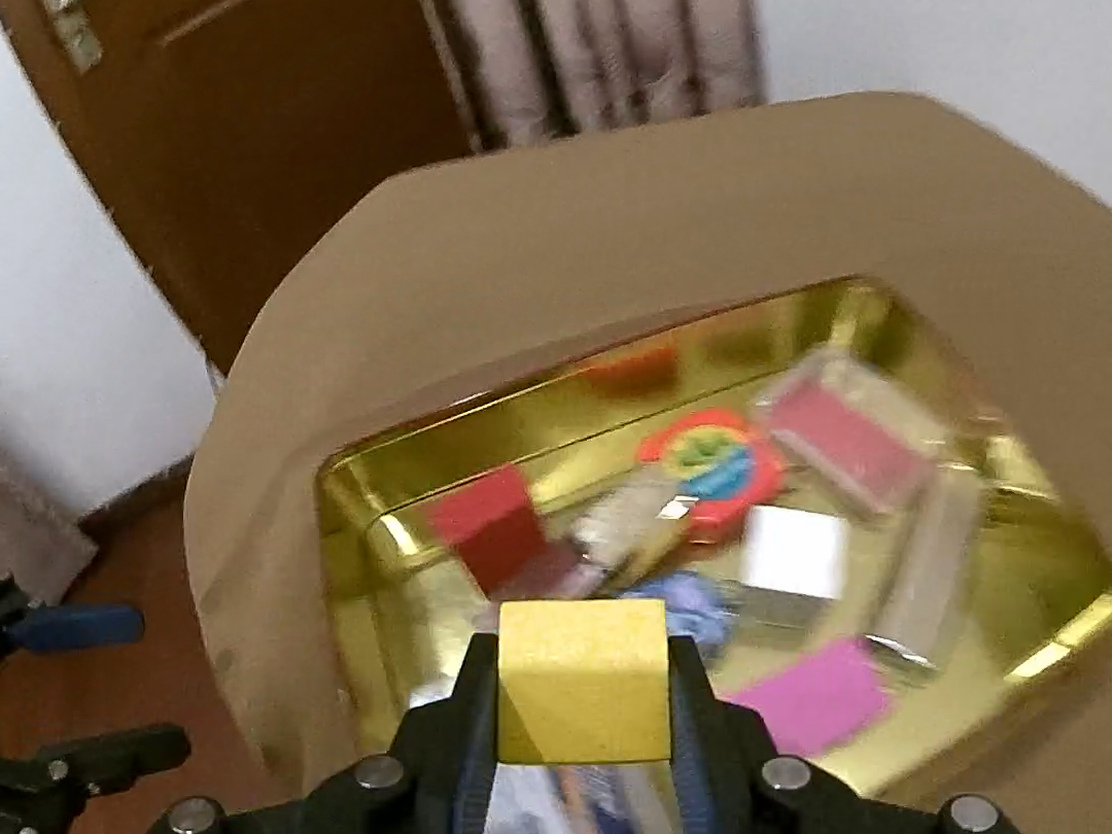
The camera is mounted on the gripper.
A robot reported the yellow block at (x=582, y=669) as the less distant object compared with the pink block at (x=828, y=693). Was that report accurate? yes
Rebuilding this photo as paper cutout layers, should the yellow block at (x=582, y=669) be placed behind the pink block at (x=828, y=693)? no
Which way, left or right in the camera's view, would the pink block at (x=828, y=693) move if kicked on the side turned away from the red block at (x=485, y=520)? left
If a crop box centered on the yellow block at (x=582, y=669) were slid until it was centered on the pink block at (x=828, y=693), would it slide left or right? right
